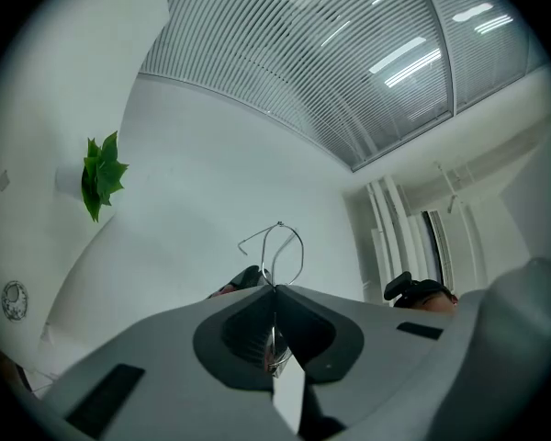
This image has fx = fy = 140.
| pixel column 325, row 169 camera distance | 1.102 m |
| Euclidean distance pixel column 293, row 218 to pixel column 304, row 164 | 0.459 m |
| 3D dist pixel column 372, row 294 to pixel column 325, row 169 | 1.539 m |
